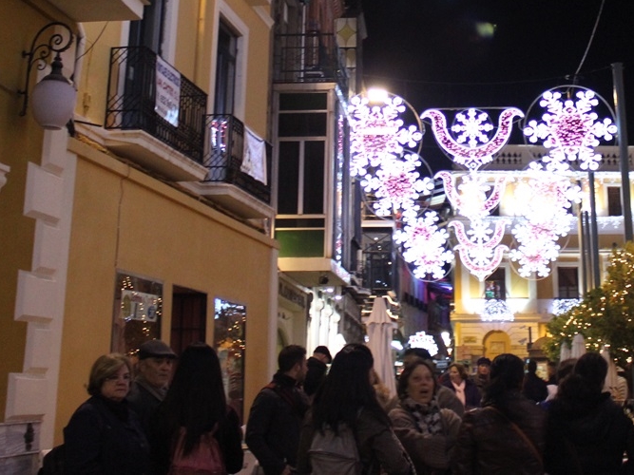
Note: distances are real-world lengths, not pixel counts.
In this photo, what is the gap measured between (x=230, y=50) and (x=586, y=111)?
23.3ft

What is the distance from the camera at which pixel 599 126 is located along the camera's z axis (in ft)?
56.9

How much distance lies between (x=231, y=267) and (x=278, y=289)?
425cm

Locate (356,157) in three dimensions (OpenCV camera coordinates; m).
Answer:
(0.89, -1.77, 20.34)

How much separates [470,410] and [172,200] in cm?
626

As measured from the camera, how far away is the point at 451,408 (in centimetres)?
791

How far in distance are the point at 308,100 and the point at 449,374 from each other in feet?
24.4

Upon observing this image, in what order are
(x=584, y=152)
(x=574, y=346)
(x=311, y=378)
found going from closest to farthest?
(x=311, y=378) < (x=584, y=152) < (x=574, y=346)

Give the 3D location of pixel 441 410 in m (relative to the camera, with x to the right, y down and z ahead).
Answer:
(0.85, 1.19, 6.23)

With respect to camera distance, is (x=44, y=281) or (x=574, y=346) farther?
(x=574, y=346)

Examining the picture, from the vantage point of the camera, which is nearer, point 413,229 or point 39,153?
point 39,153

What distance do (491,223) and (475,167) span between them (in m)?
26.8

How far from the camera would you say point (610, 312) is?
2339 cm

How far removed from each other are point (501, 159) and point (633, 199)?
702 centimetres

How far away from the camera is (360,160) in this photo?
20.2 m

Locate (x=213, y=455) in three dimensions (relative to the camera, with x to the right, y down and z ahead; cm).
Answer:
(-56, 121, 519)

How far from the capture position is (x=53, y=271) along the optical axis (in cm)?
819

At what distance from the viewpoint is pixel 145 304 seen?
33.9ft

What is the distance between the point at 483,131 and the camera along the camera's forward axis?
1748 centimetres

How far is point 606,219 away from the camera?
44864 millimetres

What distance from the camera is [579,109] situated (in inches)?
663

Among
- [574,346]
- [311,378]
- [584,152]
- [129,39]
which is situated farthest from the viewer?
[574,346]

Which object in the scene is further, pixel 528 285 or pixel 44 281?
pixel 528 285
